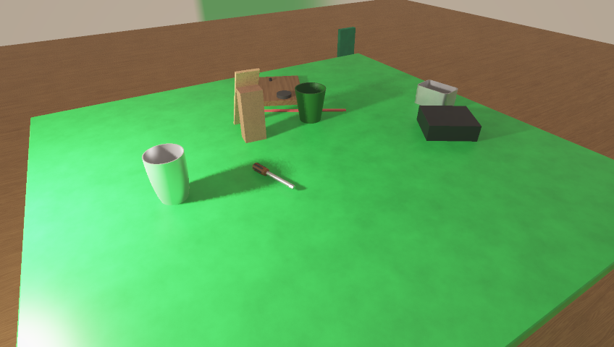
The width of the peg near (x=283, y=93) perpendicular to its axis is 4.2 cm.
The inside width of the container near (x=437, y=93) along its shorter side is 5.9 cm.
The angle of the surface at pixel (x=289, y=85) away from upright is 90°.
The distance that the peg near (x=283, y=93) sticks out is 0.9 cm.
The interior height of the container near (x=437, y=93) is 5.0 cm.
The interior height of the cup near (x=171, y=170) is 9.0 cm.
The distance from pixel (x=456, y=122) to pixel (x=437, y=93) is 15.6 cm.
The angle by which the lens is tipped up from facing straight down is 55°.
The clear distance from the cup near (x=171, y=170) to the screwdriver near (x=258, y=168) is 13.0 cm.
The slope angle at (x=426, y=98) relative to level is 90°.
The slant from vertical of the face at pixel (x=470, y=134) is 0°.
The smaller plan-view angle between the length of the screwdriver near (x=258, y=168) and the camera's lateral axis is 42°.
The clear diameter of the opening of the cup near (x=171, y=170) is 6.6 cm.
